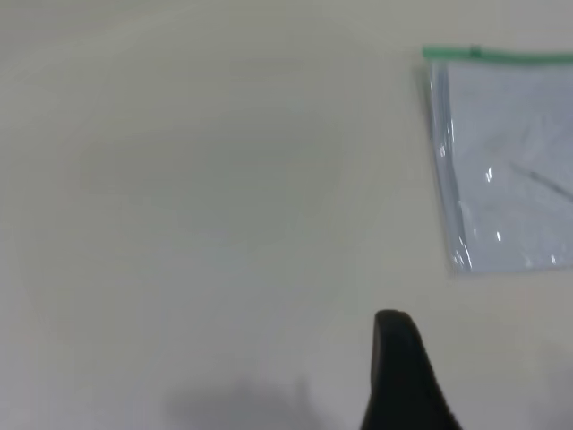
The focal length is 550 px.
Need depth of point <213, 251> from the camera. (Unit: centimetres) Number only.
51.2
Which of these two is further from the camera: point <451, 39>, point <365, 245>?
point <451, 39>
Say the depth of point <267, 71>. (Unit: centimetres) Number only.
57.8
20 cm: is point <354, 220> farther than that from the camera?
Yes
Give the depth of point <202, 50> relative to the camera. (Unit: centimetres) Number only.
58.3
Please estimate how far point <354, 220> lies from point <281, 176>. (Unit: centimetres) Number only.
8.3
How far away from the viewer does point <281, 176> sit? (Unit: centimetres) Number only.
53.9
